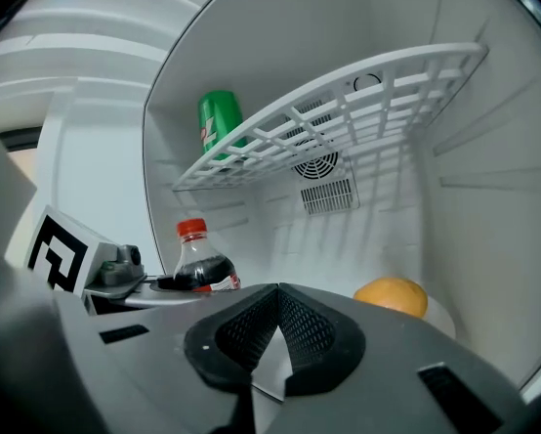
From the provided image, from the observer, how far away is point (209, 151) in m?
0.134

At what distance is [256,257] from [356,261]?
0.210 meters

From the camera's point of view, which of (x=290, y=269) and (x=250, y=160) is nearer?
(x=250, y=160)

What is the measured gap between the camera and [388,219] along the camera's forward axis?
189mm

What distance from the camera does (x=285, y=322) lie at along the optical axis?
0.305ft

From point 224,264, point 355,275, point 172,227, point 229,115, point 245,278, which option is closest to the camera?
point 224,264

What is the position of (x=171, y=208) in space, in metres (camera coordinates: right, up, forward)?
(-0.156, 0.012, 0.210)

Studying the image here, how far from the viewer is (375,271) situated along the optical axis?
21.0cm

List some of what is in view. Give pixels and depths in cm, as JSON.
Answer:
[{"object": "orange", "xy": [393, 295], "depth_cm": 11.2}]

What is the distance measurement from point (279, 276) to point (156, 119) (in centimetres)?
40.0

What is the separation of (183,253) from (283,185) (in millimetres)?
217

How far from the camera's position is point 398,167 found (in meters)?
0.167

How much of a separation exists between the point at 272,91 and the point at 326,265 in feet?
1.123

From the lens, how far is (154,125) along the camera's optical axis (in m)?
0.190

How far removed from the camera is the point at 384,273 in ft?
0.662

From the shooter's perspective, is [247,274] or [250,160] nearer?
[250,160]

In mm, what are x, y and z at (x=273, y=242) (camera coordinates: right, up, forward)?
(7, -58, 327)

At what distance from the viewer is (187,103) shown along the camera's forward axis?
0.657 ft
